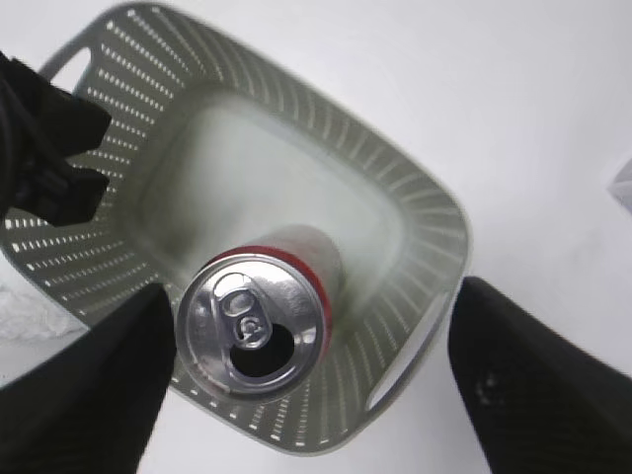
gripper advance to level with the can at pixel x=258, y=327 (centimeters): 4
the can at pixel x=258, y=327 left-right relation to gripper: left
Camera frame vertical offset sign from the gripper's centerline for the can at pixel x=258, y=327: down
